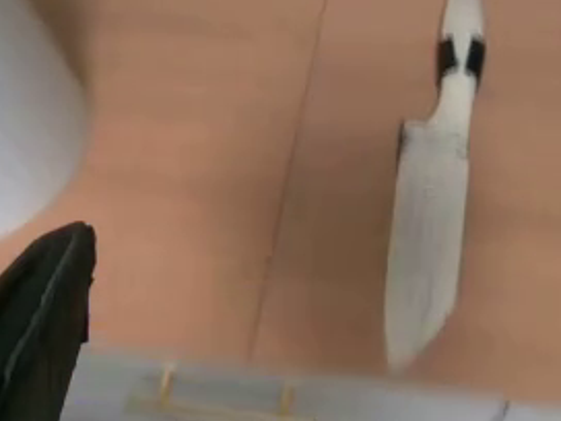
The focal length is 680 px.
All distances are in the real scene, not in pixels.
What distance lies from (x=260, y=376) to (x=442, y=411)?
0.109 m

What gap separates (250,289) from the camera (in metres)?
0.406

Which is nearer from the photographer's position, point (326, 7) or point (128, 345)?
point (128, 345)

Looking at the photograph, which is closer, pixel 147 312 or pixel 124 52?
pixel 147 312

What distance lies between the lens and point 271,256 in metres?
0.417

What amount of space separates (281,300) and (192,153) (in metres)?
0.130

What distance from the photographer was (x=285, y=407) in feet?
1.201

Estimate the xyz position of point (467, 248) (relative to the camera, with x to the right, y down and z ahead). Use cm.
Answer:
(11.3, 2.4, 40.0)

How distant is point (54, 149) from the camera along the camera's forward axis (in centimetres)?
44.0

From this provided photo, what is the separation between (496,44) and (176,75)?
0.234 m

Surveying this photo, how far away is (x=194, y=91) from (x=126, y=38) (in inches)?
3.33

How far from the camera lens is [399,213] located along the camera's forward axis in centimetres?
41.1

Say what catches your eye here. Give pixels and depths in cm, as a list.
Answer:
- knife (432,246): 39.0 cm

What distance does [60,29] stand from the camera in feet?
1.818

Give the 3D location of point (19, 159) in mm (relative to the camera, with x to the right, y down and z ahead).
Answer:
(-156, -29, 409)

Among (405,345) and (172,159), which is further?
(172,159)

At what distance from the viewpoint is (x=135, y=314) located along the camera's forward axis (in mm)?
408

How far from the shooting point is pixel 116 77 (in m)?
0.517
